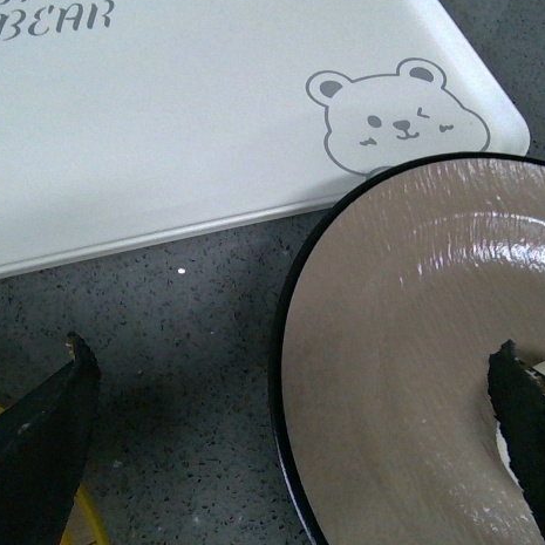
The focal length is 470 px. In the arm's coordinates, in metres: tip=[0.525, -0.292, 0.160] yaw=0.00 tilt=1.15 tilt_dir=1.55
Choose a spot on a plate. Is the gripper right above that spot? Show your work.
Plate: pixel (448, 258)
Going straight down, the gripper lands at: (251, 482)
Offset right in the image ≈ 0.088 m
Offset up in the image ≈ 0.090 m
Image right, in the arm's axes = (cos(yaw), sin(yaw)) = (cos(0.00), sin(0.00)) = (1.000, 0.000)
Image up, in the arm's axes = (-sin(yaw), cos(yaw)) = (0.000, 1.000)
Move = offset right · image right + offset up · image up = 0.088 · (1.000, 0.000) + 0.090 · (0.000, 1.000) = (0.088, 0.090) m
New position = tip + move = (0.525, -0.292) + (0.088, 0.090) = (0.613, -0.202) m
Length of the move = √(0.088² + 0.090²) = 0.126 m
Lined up (within 0.02 m)? 0.126 ≥ 0.02, so no
